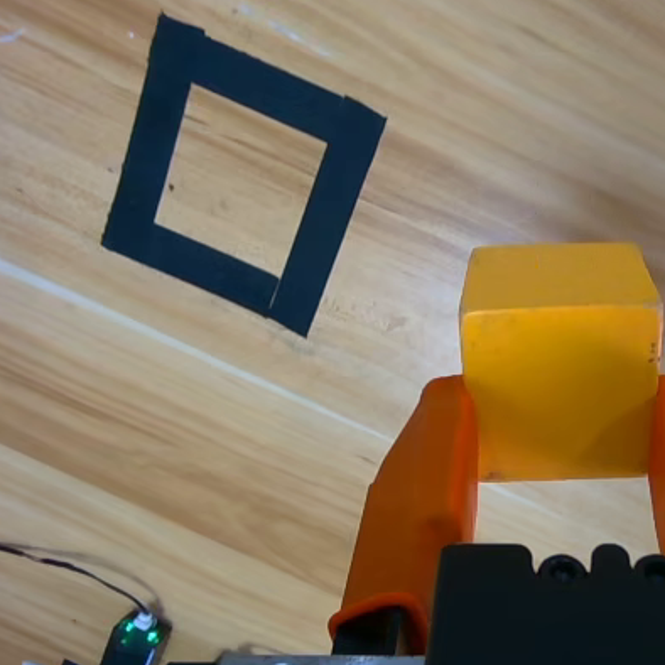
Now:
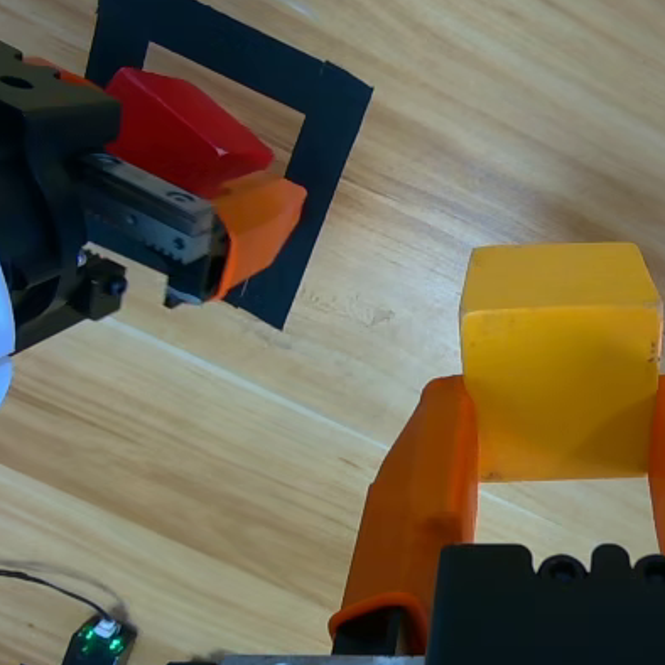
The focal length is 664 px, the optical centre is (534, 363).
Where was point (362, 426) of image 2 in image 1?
[379, 425]
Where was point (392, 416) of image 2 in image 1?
[403, 415]
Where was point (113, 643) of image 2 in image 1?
[150, 636]
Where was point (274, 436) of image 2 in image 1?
[299, 436]
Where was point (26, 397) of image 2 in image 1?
[75, 403]
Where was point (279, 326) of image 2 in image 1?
[303, 334]
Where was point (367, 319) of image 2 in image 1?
[383, 326]
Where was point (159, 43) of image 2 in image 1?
[200, 84]
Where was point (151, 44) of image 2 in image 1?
[193, 86]
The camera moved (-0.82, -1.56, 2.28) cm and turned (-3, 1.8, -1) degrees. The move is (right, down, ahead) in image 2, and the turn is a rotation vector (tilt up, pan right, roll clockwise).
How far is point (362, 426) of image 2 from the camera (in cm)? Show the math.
Match in image 1: (379, 425)
Lens distortion: small
Corrected for the turn = (379, 425) rotated by (3, -1.8, 1) degrees = (357, 388)
Parallax in y = 388 - 426 = -38 px
Pixels from centre = 388 - 363 = 25 px
Depth = (focal length * move down - pixels from centre * move ahead) / parallax = (664 * (-1.56) - 25 * 2.28) / (-38) = (-1035.84 - 57) / (-38) = -1092.84 / (-38) = 28.8 cm
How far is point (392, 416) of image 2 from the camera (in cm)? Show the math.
Match in image 1: (403, 415)
Lens distortion: small
Corrected for the turn = (403, 415) rotated by (3, -1.8, 1) degrees = (381, 378)
Parallax in y = 378 - 416 = -38 px
Pixels from centre = 378 - 363 = 15 px
Depth = (focal length * move down - pixels from centre * move ahead) / parallax = (664 * (-1.56) - 15 * 2.28) / (-38) = (-1035.84 - 34.2) / (-38) = -1070.04 / (-38) = 28.2 cm
